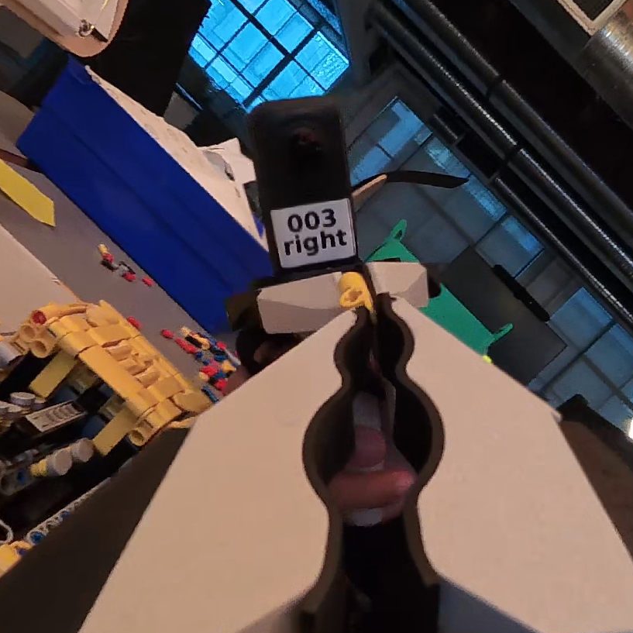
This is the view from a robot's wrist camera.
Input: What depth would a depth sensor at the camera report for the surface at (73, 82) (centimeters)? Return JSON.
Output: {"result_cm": 64.4}
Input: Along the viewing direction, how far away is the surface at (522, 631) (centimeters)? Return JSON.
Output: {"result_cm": 6.1}
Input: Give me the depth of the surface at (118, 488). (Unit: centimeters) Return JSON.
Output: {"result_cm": 8.5}
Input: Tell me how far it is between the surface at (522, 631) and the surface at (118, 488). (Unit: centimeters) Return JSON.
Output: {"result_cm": 5.5}
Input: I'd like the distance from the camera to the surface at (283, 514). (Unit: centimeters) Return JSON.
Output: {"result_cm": 7.9}
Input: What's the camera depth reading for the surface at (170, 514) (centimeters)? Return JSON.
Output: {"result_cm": 8.1}
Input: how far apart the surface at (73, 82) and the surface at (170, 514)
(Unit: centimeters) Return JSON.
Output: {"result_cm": 64.6}
